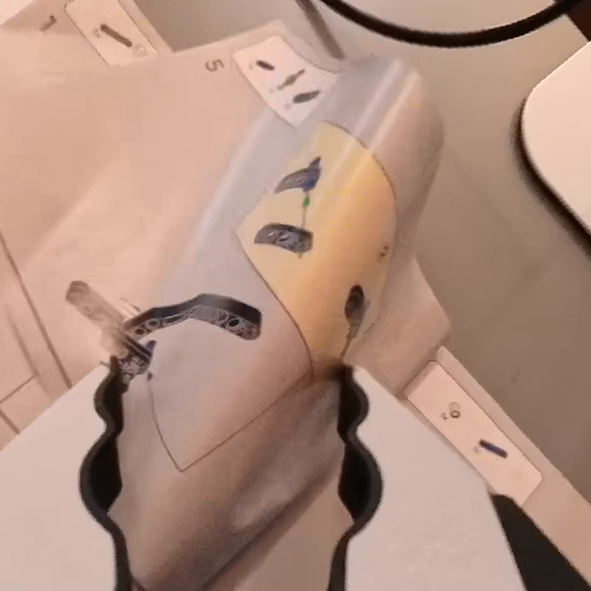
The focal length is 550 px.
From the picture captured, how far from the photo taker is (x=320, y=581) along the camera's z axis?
14.8 cm

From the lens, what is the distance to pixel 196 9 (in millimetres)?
215

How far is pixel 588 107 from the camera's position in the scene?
247mm

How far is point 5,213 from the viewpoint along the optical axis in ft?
0.52

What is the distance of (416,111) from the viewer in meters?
0.16

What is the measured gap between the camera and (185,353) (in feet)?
0.44

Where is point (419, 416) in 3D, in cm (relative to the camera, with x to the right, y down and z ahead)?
(3.9, 4.1, 17.8)

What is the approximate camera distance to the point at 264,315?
5.29 inches

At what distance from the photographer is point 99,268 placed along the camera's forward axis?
163 millimetres

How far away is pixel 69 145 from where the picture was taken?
0.17 metres
